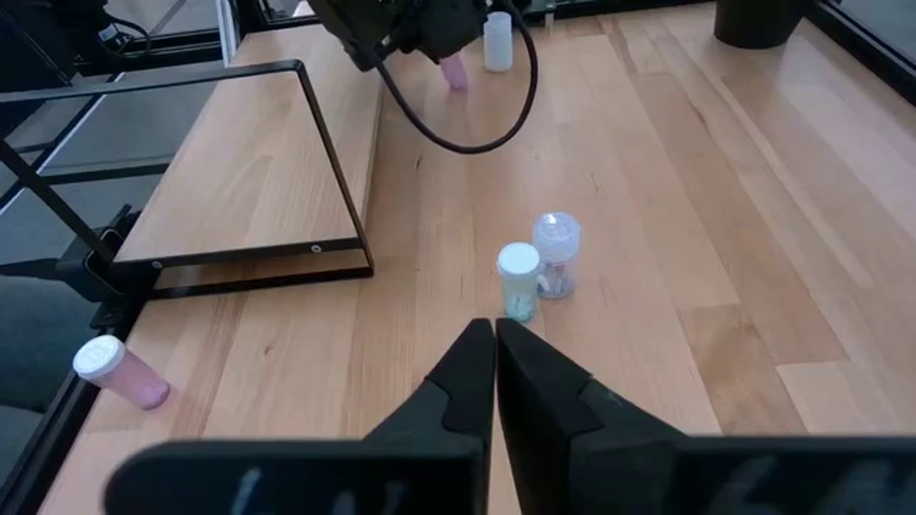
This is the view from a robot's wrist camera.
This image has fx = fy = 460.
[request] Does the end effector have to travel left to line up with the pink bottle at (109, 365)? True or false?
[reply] True.
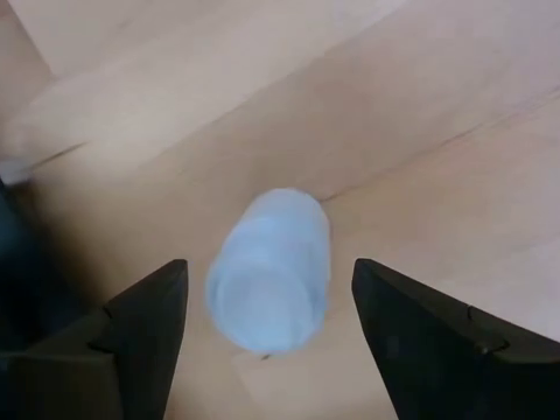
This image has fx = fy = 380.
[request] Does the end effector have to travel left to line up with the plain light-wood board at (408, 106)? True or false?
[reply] False.
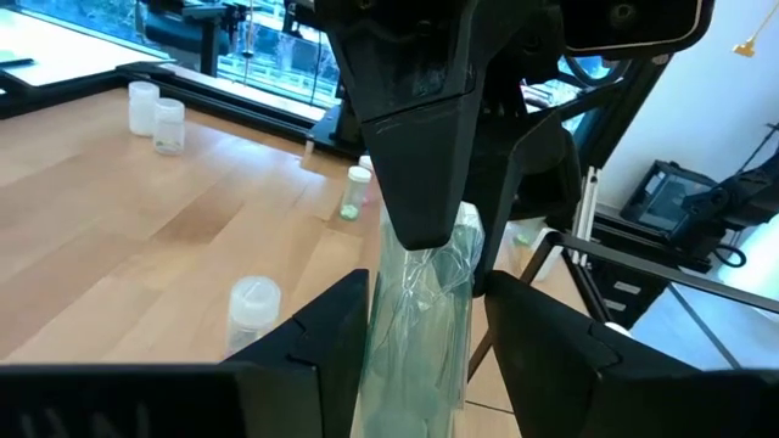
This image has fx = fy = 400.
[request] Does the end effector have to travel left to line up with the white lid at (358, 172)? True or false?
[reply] True.
